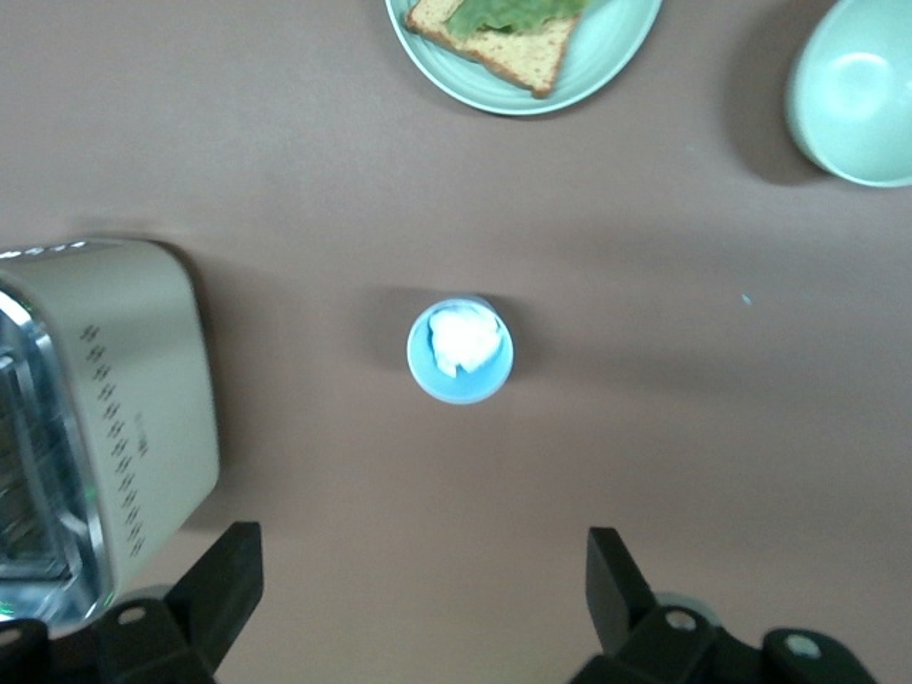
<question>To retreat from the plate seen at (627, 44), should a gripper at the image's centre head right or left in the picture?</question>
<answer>left</answer>
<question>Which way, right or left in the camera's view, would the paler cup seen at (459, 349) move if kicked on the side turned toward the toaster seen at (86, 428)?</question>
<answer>right</answer>
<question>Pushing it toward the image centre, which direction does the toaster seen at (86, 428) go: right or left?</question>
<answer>right</answer>
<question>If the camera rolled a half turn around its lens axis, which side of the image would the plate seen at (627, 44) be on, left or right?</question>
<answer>left</answer>
